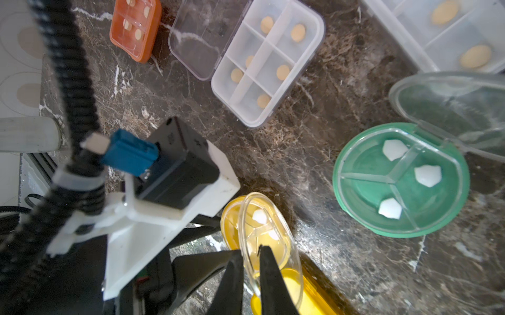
Q: To nest the white pillbox at 267,63 onto the green pillbox at 396,179, which horizontal direction must the white pillbox at 267,63 move as the camera sees it: left or right? Return JSON.
A: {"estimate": "right"}
Q: Which side edge of the image, left or right, would the green pillbox at 396,179 reach if pushed sideways along the longest route out? Return JSON.
A: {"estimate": "left"}
